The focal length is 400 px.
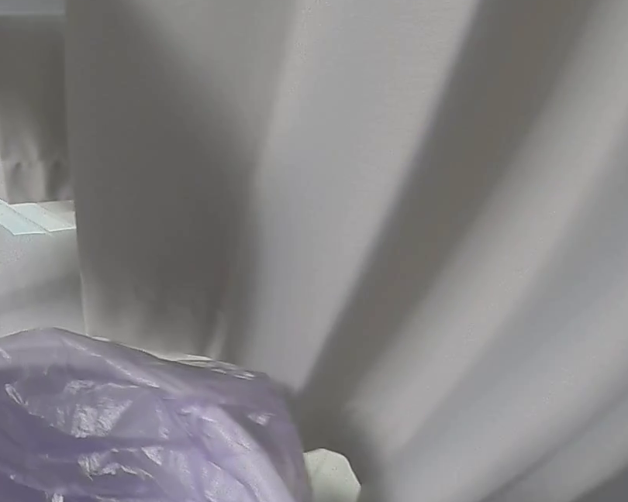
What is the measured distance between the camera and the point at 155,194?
310 millimetres

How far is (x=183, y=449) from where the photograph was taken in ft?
0.494

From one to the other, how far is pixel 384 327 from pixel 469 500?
129mm

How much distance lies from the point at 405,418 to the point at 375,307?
0.122 metres

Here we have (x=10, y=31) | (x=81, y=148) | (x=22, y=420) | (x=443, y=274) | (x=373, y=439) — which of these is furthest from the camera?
(x=10, y=31)

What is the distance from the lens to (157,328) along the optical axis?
0.398 meters

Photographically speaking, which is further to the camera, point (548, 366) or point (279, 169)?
point (279, 169)

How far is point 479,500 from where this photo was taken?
229 millimetres

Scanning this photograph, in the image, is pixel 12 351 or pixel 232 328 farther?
pixel 232 328

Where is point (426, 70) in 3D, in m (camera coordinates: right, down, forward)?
(0.047, -0.073, 0.166)

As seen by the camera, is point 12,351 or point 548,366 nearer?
point 12,351

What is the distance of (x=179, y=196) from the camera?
12.41 inches

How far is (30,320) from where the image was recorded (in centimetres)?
41.7

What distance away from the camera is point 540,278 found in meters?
0.228

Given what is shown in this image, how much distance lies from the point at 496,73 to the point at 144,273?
0.314 m

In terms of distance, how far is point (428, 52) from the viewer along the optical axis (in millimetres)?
163

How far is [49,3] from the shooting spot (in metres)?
0.358

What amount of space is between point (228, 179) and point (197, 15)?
12.0 cm

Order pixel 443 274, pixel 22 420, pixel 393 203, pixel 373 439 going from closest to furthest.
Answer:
1. pixel 22 420
2. pixel 393 203
3. pixel 443 274
4. pixel 373 439

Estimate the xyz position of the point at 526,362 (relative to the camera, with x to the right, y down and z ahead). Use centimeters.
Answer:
(12.3, 5.6, 22.1)

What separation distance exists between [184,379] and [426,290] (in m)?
0.151

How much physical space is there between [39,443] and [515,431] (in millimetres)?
249

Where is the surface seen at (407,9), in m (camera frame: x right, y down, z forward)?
(0.044, -0.103, 0.170)
